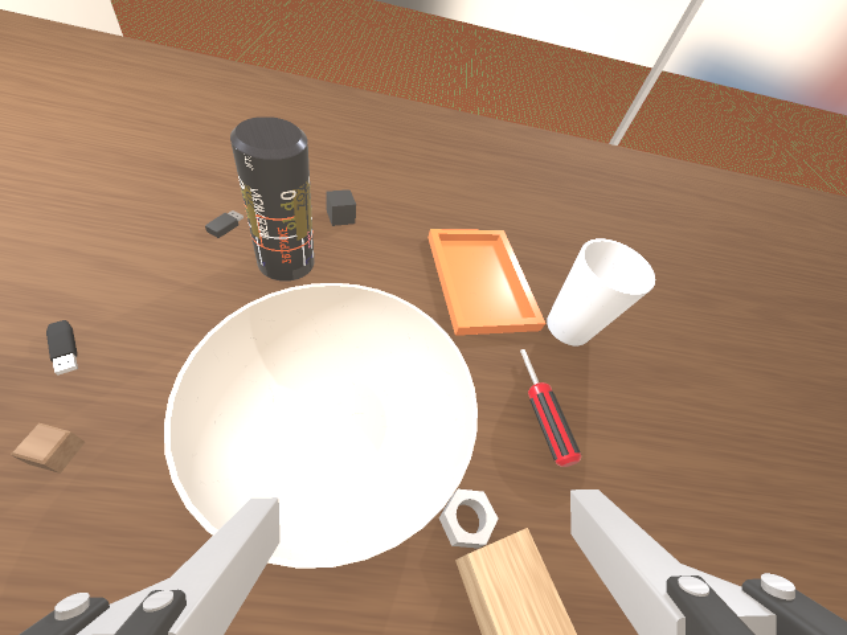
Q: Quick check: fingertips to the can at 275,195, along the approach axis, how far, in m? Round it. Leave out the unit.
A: 0.18
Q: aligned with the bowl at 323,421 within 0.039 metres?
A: No
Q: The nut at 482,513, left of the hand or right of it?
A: right
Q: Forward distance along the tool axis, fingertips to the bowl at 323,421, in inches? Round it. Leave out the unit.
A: 7
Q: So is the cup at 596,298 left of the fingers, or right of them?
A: right
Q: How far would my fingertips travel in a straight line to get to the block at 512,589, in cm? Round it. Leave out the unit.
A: 16
